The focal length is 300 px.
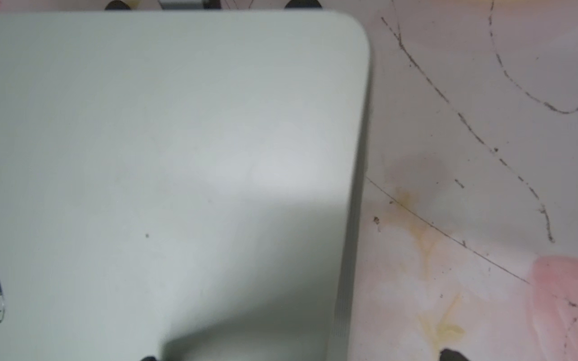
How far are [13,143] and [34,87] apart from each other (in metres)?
0.024

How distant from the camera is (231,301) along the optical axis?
85 mm

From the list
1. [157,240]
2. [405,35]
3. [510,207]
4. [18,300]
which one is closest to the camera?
[157,240]

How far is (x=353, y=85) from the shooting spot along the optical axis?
0.071 meters

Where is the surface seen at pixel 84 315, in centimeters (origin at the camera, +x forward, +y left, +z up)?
(11.1, 7.5, -4.7)

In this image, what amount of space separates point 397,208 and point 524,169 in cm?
6.9

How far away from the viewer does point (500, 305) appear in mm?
162

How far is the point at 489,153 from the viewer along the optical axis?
16.7 cm

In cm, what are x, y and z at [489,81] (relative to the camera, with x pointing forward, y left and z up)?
(16.8, -11.2, 5.1)

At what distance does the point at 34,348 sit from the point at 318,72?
0.497 ft

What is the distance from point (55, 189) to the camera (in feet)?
0.378

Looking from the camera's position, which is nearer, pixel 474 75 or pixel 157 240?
pixel 157 240

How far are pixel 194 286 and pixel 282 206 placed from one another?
0.122 ft

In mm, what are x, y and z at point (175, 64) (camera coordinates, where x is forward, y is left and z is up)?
(92, 33, 31)

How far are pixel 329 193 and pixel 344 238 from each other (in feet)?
0.037

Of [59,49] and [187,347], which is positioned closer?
[187,347]

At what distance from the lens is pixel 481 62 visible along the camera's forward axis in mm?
170

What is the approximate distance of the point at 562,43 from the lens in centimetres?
15.6

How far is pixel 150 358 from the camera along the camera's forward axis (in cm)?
9.0

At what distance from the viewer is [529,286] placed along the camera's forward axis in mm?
157

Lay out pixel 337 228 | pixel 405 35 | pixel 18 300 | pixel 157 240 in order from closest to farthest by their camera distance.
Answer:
pixel 337 228 < pixel 157 240 < pixel 18 300 < pixel 405 35

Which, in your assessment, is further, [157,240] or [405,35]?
[405,35]

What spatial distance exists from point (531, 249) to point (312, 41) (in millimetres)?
165
